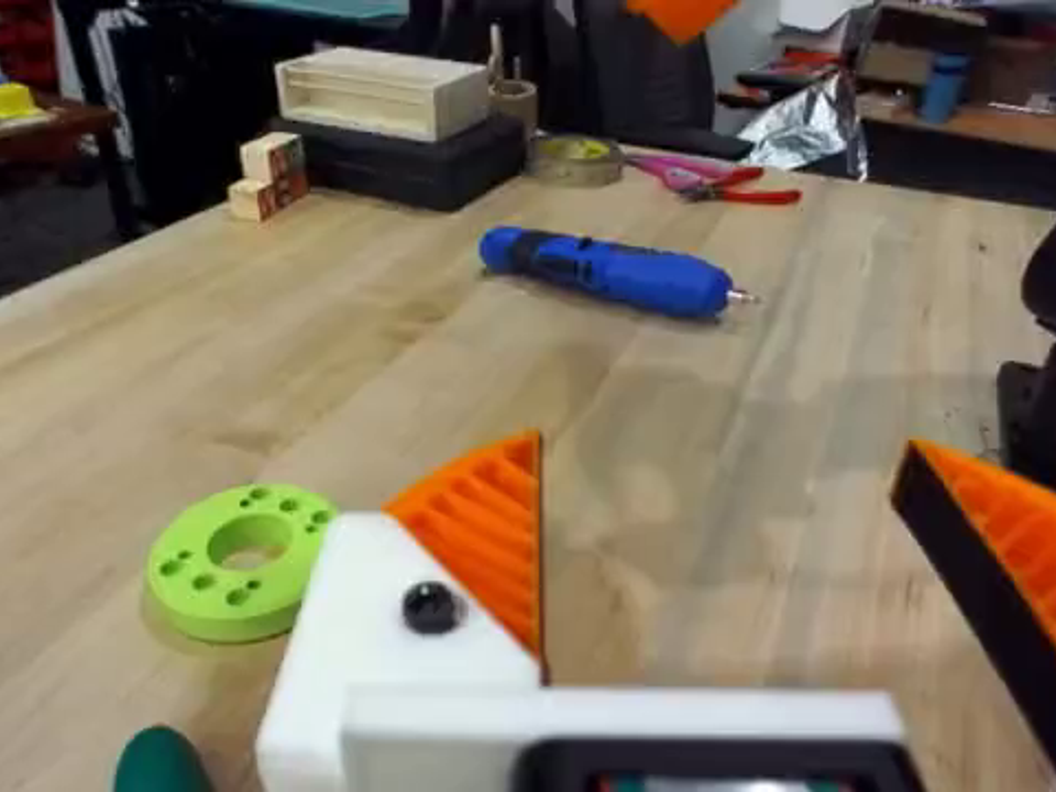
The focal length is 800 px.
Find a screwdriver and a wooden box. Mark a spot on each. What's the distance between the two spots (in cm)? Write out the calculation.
Screwdriver: at (674, 284), depth ≈ 58.7 cm
Wooden box: at (390, 95), depth ≈ 77.2 cm
Difference in the image plane ≈ 31.9 cm
Depth difference = 77.2 − 58.7 = 18.5 cm
Total distance = √(difference in the image plane² + depth difference²) = √(31.9² + 18.5²) = 36.9 cm
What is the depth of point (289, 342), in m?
0.566
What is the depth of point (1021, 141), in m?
1.659
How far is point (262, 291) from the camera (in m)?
0.631
